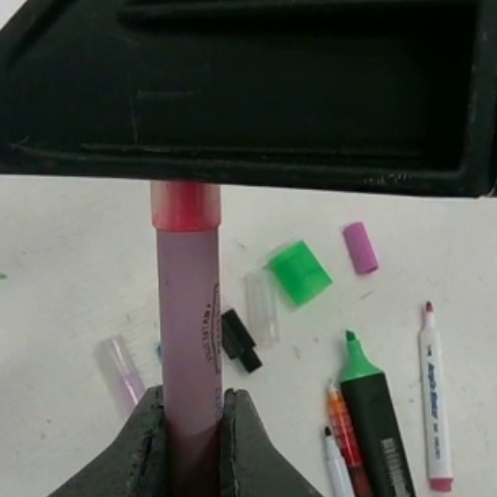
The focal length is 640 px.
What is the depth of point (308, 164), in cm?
8.5
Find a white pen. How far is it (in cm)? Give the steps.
Location: (438, 445)
Opposite edges: (425, 321), (442, 490)
Apparent size = sqrt((442 - 425)^2 + (490 - 321)^2) = 170 px
Physical size: about 10.0 cm
Distance = focal length * physical size / apparent size = 640 * 10.0 / 170 = 37.6 cm
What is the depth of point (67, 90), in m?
0.09
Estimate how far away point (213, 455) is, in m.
0.12
